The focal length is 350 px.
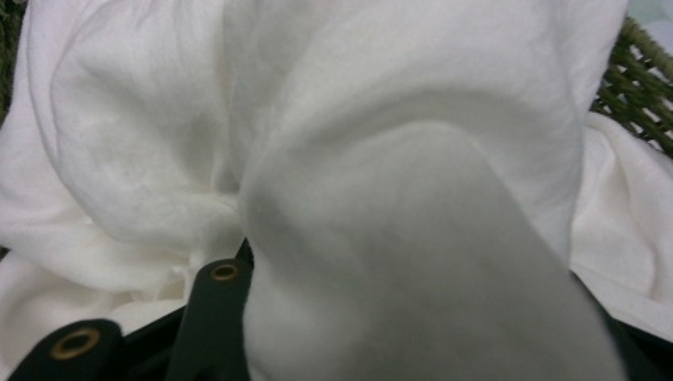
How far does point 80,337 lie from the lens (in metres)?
0.057

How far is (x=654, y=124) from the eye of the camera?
160 mm

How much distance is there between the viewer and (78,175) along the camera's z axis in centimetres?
10.6

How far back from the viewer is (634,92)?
160 millimetres

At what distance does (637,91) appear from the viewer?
15.8 cm

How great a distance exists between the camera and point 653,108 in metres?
0.155
